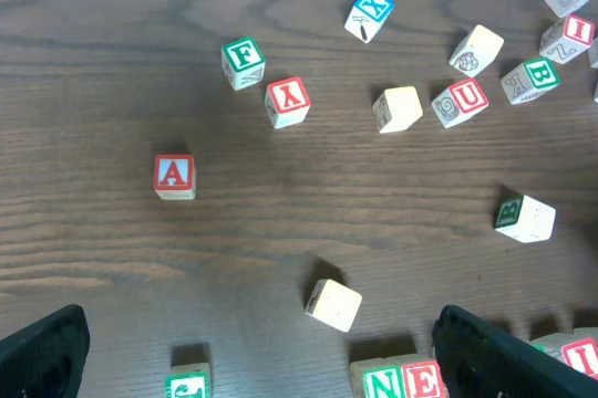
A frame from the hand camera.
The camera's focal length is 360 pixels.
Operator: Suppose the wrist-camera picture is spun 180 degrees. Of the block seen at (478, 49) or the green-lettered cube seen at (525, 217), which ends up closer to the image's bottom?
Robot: the block
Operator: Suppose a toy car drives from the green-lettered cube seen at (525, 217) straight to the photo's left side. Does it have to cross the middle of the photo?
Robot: yes
